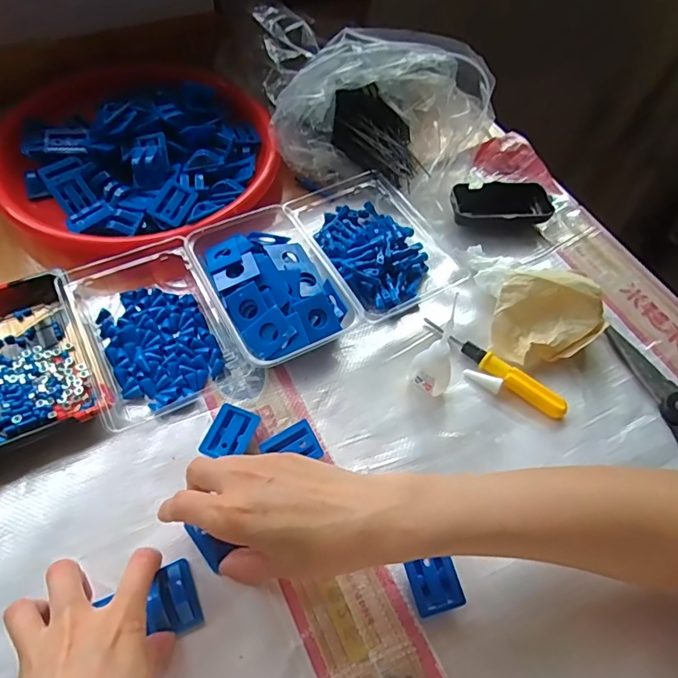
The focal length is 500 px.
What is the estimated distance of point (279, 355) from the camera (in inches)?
16.92

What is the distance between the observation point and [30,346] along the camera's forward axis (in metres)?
0.442

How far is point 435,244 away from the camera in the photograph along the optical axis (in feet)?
1.741

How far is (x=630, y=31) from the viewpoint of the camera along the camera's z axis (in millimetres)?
1209

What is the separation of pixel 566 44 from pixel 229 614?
1554 mm

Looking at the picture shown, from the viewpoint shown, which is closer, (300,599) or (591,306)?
(300,599)

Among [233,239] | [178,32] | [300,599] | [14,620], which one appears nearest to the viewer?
[14,620]

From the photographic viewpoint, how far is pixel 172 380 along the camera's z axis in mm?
429

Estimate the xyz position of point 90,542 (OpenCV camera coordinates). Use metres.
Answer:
(-0.179, 0.146, 0.360)

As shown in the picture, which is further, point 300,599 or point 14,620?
point 300,599

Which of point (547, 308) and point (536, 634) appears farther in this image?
point (547, 308)

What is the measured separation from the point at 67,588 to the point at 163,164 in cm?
41.4

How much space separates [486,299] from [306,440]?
22.4cm

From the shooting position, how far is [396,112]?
601 mm

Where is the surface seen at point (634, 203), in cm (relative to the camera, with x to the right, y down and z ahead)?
(92.2, -42.3, 156.3)

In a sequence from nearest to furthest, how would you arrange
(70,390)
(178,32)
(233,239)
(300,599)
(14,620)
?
1. (14,620)
2. (300,599)
3. (70,390)
4. (233,239)
5. (178,32)

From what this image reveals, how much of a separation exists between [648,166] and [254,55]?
1.317 metres

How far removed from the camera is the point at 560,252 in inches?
21.59

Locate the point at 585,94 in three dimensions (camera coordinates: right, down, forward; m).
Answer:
(0.684, -0.679, 1.391)

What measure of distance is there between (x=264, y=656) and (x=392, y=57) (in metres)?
0.585

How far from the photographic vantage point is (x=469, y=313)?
19.10 inches

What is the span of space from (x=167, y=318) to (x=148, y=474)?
146 mm

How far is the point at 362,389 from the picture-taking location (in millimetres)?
438
